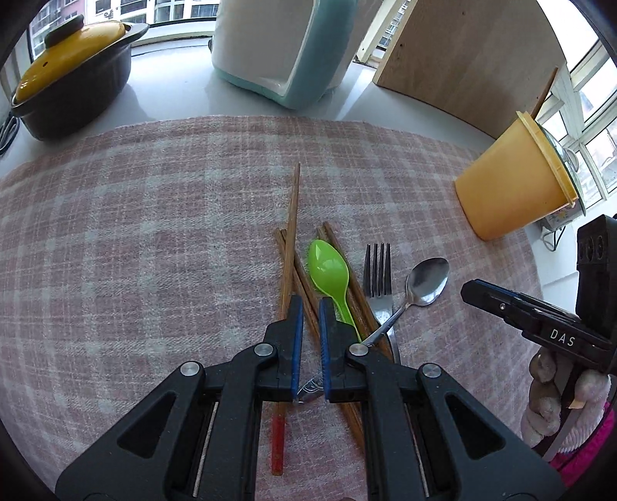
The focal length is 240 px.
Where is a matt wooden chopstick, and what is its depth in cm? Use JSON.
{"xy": [285, 280], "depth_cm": 14.9}
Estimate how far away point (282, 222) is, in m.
0.166
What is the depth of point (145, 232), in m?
0.131
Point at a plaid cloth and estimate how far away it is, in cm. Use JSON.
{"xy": [140, 261], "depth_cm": 12.4}
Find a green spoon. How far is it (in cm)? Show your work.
Pixel: (328, 272)
Edges: (313, 241), (354, 323)
Size in pixels = √((354 − 313)² + (323 − 241)²) = 92 px
Physical size ≈ 6.3 cm
Depth = focal length × physical size ÷ size in pixels = 240 × 6.3 ÷ 92 = 16.4 cm
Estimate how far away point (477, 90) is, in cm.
32.5
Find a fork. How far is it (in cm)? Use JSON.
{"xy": [376, 280], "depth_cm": 17.0}
